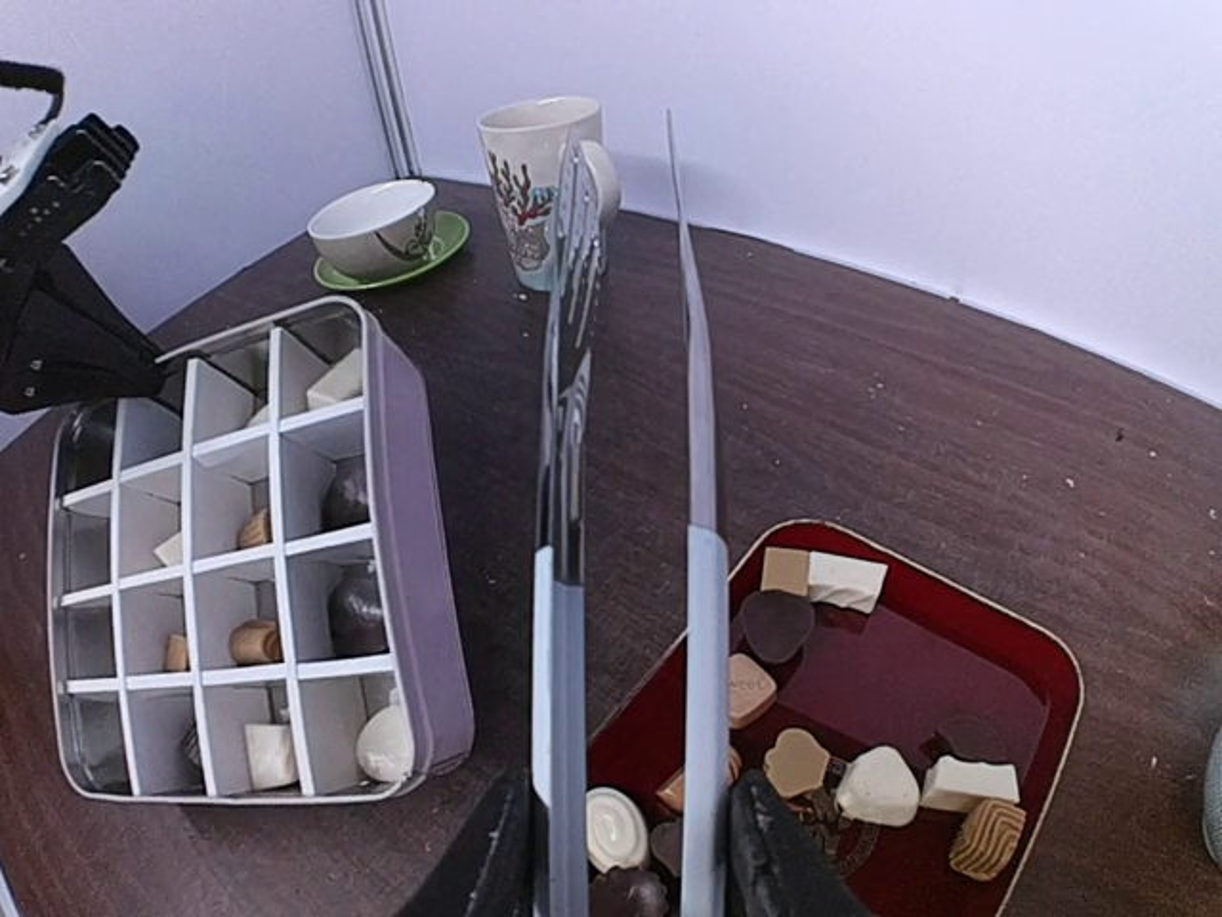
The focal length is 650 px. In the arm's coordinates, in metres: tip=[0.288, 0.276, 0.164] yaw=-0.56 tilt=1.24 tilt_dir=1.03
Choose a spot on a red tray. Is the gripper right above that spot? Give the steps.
Red tray: at (940, 654)
Spot straight below the gripper: (661, 905)
Error right in the picture ~ 0.129 m
Error up in the picture ~ 0.097 m
Picture right, in the arm's axes = (cos(yaw), sin(yaw)) = (cos(-0.56), sin(-0.56)) = (0.847, -0.531)
Picture up, in the arm's axes = (-sin(yaw), cos(yaw)) = (0.531, 0.847)
Move = error right * picture right + error up * picture up = 0.129 * (0.847, -0.531) + 0.097 * (0.531, 0.847) = (0.161, 0.014) m
Target = tip + move = (0.288, 0.276) + (0.161, 0.014) = (0.449, 0.290) m
Distance to move = sqrt(0.161**2 + 0.014**2) = 0.162 m
Lined up (within 0.02 m)? 0.162 >= 0.02, so no
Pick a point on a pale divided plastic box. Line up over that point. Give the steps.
Pale divided plastic box: at (146, 469)
Spot straight below the gripper: (661, 905)
Error right in the picture ~ -0.205 m
Error up in the picture ~ 0.131 m
Picture right, in the arm's axes = (cos(yaw), sin(yaw)) = (cos(-0.56), sin(-0.56)) = (0.847, -0.531)
Picture up, in the arm's axes = (-sin(yaw), cos(yaw)) = (0.531, 0.847)
Move = error right * picture right + error up * picture up = -0.205 * (0.847, -0.531) + 0.131 * (0.531, 0.847) = (-0.104, 0.220) m
Target = tip + move = (0.288, 0.276) + (-0.104, 0.220) = (0.184, 0.496) m
Distance to move = sqrt((-0.104)**2 + 0.220**2) = 0.243 m
Lined up before moving (within 0.02 m)? 0.243 >= 0.02, so no
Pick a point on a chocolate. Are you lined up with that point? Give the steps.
Chocolate: at (778, 619)
Spot straight below the gripper: (661, 905)
Error right in the picture ~ 0.053 m
Error up in the picture ~ 0.113 m
Picture right, in the arm's axes = (cos(yaw), sin(yaw)) = (cos(-0.56), sin(-0.56)) = (0.847, -0.531)
Picture up, in the arm's axes = (-sin(yaw), cos(yaw)) = (0.531, 0.847)
Move = error right * picture right + error up * picture up = 0.053 * (0.847, -0.531) + 0.113 * (0.531, 0.847) = (0.105, 0.068) m
Target = tip + move = (0.288, 0.276) + (0.105, 0.068) = (0.393, 0.344) m
Distance to move = sqrt(0.105**2 + 0.068**2) = 0.125 m
Lined up (within 0.02 m)? 0.125 >= 0.02, so no
